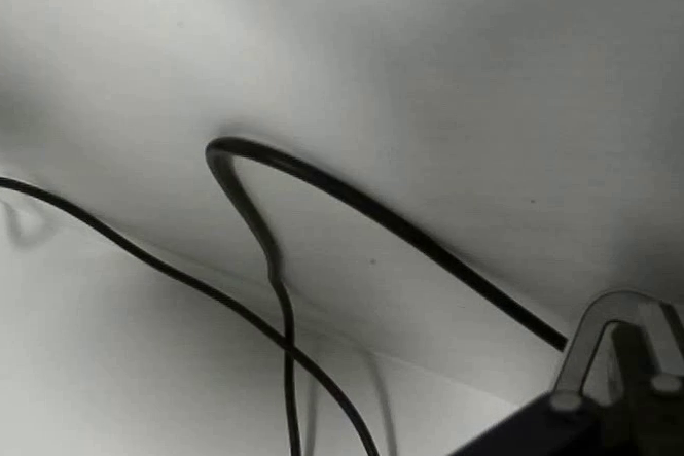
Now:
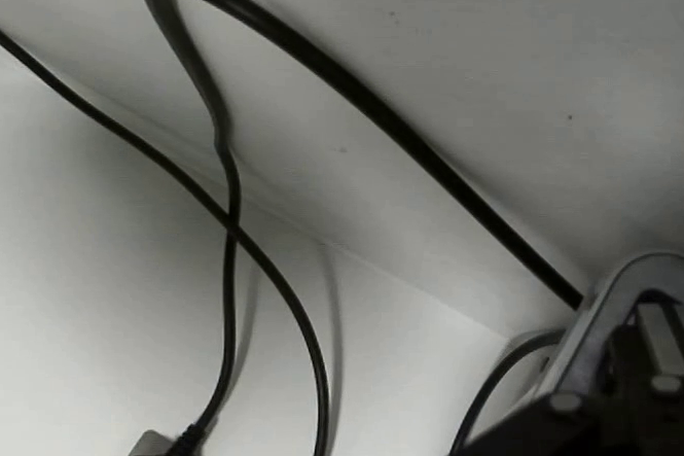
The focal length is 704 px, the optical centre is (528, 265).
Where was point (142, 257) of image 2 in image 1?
[213, 388]
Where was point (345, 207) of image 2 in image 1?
[382, 313]
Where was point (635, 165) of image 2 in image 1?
[588, 230]
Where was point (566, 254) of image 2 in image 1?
[565, 318]
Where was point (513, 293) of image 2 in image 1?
[536, 367]
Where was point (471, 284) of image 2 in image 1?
[500, 365]
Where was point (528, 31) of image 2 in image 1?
[487, 146]
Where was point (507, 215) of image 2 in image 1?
[511, 292]
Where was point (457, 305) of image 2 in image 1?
[493, 390]
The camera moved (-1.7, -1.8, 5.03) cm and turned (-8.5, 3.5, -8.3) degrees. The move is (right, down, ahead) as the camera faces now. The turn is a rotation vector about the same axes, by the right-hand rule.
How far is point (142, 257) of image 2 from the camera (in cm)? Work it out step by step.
Same point in image 1: (213, 388)
Lens distortion: small
With the camera's turn undone = (213, 388) rotated by (8.5, -3.5, 8.3) degrees = (156, 234)
Disparity in y = 234 - 257 = -23 px
Pixels from centre = 234 - 265 = -31 px
Depth = (focal length * move down - pixels from centre * move ahead) / disparity = (704 * (-1.8) - (-31) * 5.03) / (-23) = (-1267.2 - (-155.93)) / (-23) = -1111.27 / (-23) = 48.3 cm
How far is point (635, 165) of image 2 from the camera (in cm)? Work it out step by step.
Same point in image 1: (588, 230)
Lens distortion: small
With the camera's turn undone = (588, 230) rotated by (8.5, -3.5, 8.3) degrees = (558, 131)
Disparity in x = 558 - 635 = -77 px
Pixels from centre = 558 - 528 = 30 px
Depth = (focal length * move right - pixels from centre * move ahead) / disparity = (704 * (-1.7) - 30 * 5.03) / (-77) = (-1196.8 - 150.9) / (-77) = -1347.7 / (-77) = 17.5 cm
